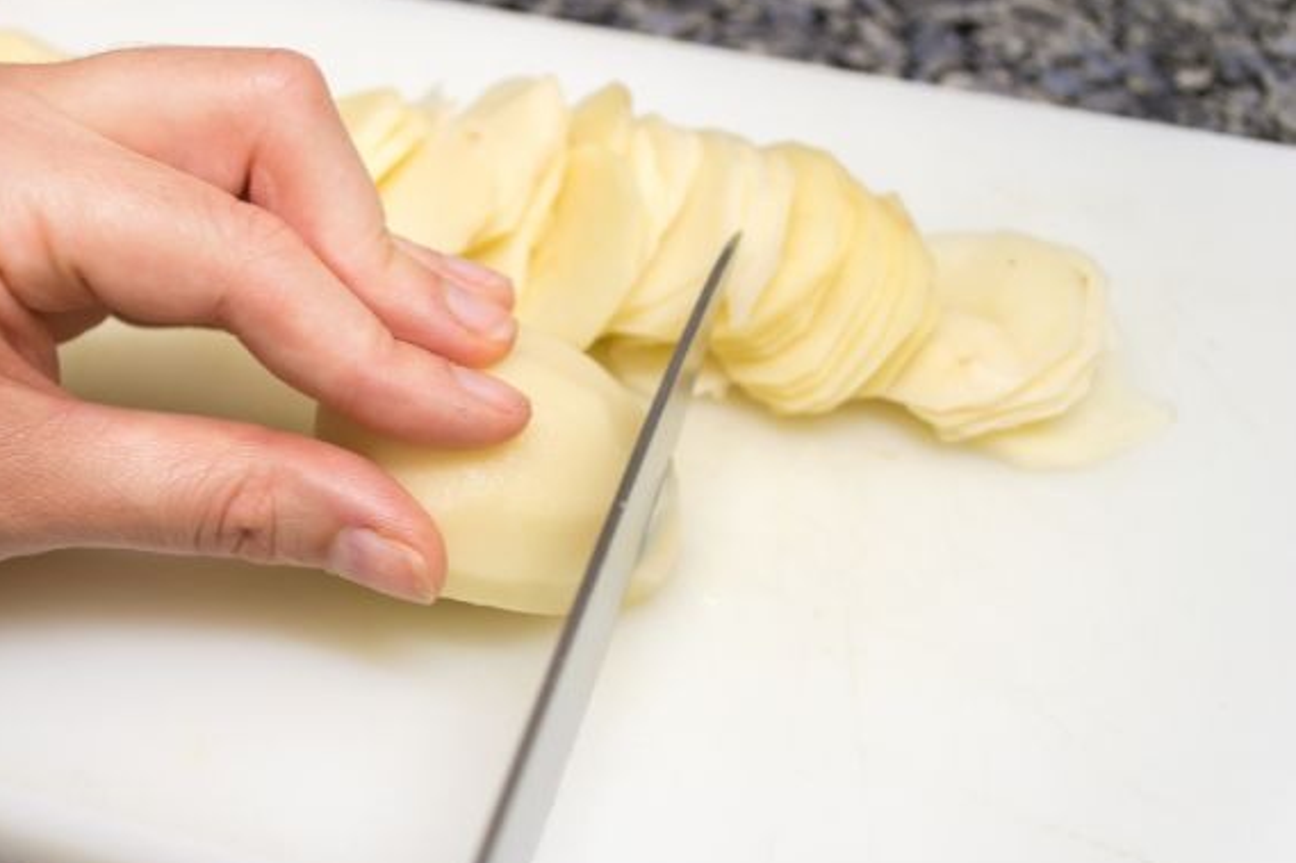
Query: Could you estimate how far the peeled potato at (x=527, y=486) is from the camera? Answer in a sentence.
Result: The peeled potato at (x=527, y=486) sits 36.4 centimeters from the camera.
